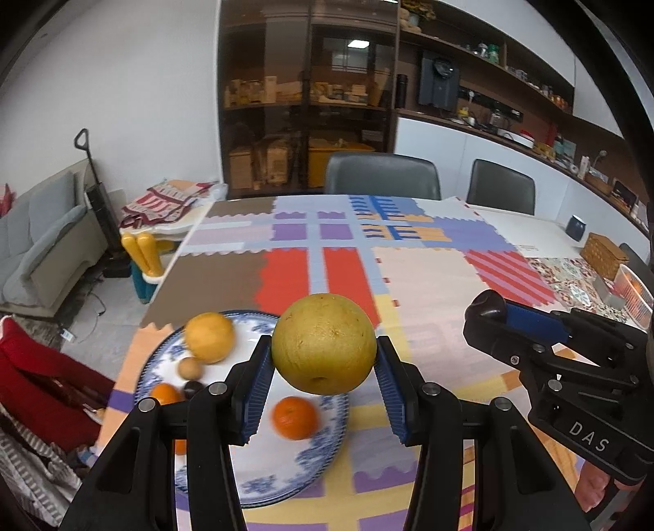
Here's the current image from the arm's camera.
Question: Explaining to a person looking back at the camera: is the yellow-orange fruit at (209, 337) on their right or left relative to the large yellow citrus fruit at (324, 343)?
Answer: right

Question: Someone directly in front of the camera, looking back at it, wants to face the yellow-orange fruit at (209, 337). Should they turn right or left?
Answer: right

Question: Starting at the camera, which would the arm touch after the shorter straight move, the yellow-orange fruit at (209, 337) or the large yellow citrus fruit at (324, 343)?
Answer: the large yellow citrus fruit

